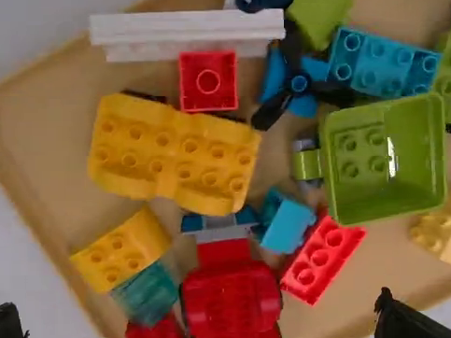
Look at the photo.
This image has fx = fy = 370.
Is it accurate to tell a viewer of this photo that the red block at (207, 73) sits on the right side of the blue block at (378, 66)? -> No.
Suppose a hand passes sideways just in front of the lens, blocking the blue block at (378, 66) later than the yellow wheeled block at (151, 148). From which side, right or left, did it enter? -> Left.
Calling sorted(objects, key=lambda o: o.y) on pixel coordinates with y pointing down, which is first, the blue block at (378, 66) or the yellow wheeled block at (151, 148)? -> The blue block.
